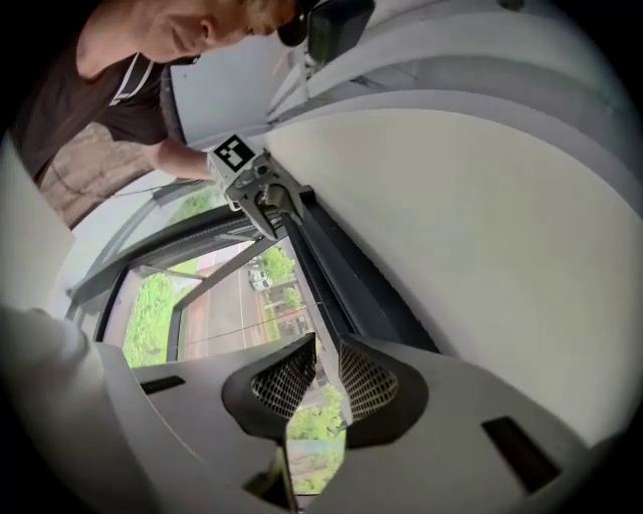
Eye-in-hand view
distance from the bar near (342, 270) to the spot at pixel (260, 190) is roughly 21.7 centimeters
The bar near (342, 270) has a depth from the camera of 29.7 centimeters.
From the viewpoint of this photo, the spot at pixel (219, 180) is 22.6 centimeters away.
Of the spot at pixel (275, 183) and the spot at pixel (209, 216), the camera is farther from the spot at pixel (209, 216).
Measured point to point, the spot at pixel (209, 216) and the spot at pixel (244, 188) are 34.3 centimeters apart.
